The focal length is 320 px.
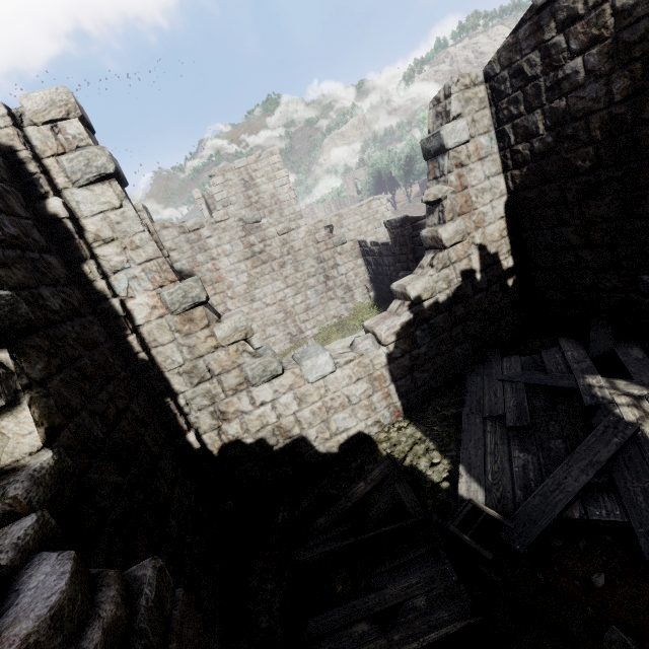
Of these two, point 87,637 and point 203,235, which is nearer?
point 87,637

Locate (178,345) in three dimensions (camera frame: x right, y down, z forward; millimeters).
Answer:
(-2659, 380, 5930)

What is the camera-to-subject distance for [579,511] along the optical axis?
4.14 metres

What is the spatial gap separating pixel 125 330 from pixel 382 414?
5474mm

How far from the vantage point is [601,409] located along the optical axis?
519cm

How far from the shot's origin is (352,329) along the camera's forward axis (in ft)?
48.3

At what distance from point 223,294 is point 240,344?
9.24 m

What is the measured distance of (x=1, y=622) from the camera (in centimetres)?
147

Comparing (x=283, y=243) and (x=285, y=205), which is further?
(x=285, y=205)

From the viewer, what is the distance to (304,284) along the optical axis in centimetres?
1590

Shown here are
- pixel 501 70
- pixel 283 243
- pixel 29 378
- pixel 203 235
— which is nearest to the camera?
pixel 29 378

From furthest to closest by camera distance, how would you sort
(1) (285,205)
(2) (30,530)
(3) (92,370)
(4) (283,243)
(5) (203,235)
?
(1) (285,205) > (4) (283,243) > (5) (203,235) > (3) (92,370) > (2) (30,530)

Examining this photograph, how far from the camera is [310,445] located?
702 centimetres

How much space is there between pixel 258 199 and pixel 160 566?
63.9ft

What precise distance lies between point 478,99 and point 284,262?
10078 mm

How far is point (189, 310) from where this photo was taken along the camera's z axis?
589 centimetres

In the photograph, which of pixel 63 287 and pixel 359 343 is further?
pixel 359 343

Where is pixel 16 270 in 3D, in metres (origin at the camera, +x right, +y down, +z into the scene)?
(-3.41, -0.60, 3.60)

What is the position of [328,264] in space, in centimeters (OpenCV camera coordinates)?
(18, -300, 1612)

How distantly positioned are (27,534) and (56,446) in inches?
48.8

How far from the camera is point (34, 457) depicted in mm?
2738

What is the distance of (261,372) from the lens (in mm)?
6383

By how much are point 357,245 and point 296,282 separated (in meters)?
3.68
